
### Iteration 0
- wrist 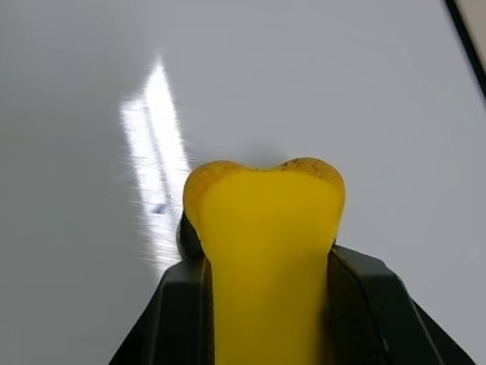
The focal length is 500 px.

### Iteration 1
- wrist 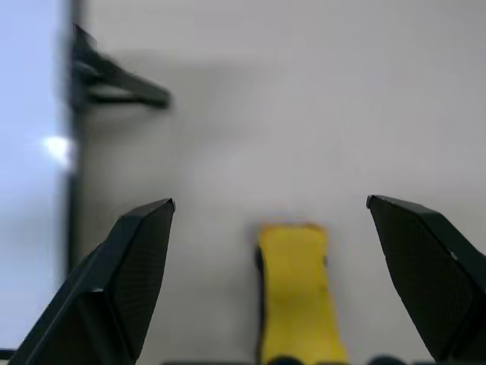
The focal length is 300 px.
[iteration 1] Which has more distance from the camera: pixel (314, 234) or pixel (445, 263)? Pixel (314, 234).
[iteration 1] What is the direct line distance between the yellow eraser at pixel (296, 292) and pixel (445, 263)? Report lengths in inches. Around 4.6 inches.
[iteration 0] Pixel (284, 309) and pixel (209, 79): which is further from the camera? Pixel (209, 79).
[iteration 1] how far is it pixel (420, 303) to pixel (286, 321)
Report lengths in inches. Around 4.1 inches.
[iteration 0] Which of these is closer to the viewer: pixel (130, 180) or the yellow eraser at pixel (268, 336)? The yellow eraser at pixel (268, 336).
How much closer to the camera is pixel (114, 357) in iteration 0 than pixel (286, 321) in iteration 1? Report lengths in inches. 4.0 inches.
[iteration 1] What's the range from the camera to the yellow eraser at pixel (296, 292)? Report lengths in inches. Around 6.8 inches.
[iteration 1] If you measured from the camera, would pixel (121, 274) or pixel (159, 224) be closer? Pixel (121, 274).
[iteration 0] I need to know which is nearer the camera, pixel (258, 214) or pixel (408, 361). Pixel (408, 361).
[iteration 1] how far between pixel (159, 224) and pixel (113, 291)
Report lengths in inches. Around 1.1 inches.
